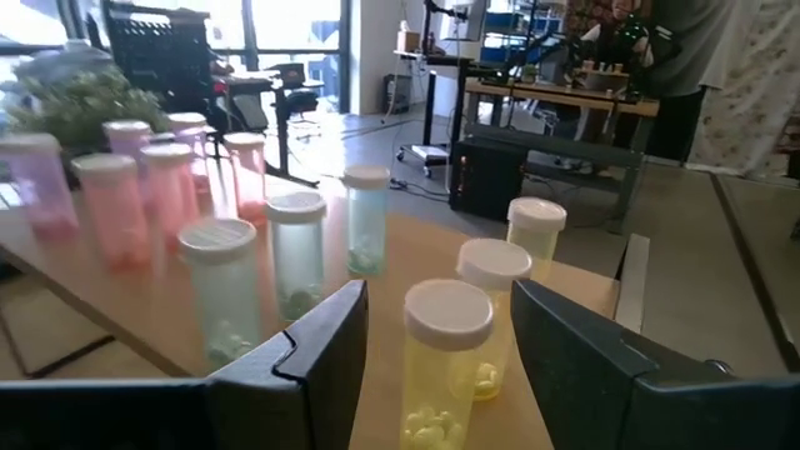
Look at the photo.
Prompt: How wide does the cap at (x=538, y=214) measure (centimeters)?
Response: 2.7 cm

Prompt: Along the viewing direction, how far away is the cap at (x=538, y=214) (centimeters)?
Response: 18.7 cm

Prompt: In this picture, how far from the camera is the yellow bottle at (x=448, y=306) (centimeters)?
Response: 11.7 cm

